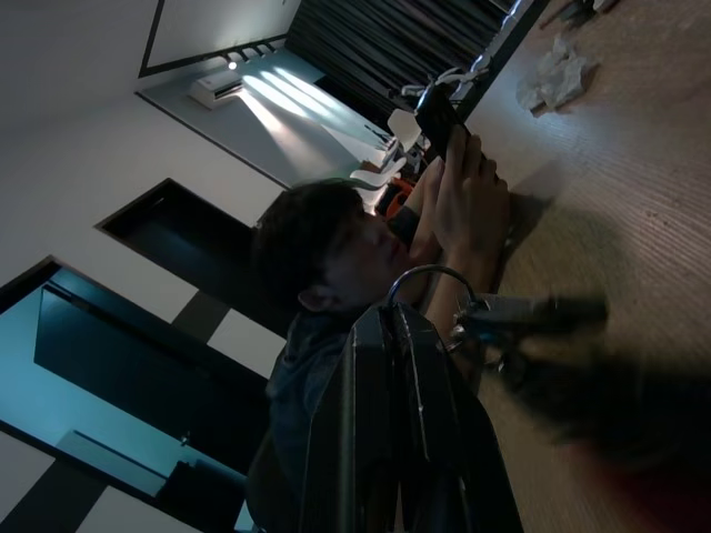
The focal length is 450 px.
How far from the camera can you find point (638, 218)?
0.979ft

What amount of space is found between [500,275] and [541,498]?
0.785 ft

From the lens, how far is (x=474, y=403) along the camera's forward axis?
0.238 feet

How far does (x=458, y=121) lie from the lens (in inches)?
19.82

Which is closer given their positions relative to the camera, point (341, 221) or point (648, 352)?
point (648, 352)

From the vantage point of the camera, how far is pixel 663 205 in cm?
28.2

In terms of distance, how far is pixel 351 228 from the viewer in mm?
643

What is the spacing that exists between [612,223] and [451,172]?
0.180 m

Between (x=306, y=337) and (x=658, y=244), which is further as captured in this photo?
(x=306, y=337)

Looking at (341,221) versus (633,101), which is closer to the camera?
(633,101)

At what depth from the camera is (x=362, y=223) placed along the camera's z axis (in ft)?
2.151

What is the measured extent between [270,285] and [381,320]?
24.04 inches

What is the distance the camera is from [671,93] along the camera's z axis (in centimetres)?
34.2

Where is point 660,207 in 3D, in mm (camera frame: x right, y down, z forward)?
(197, -39, 284)

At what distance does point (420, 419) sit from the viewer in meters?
0.068

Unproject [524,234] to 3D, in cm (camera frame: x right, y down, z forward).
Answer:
(17.2, -3.3, 44.9)

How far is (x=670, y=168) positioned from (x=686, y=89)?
0.080 m
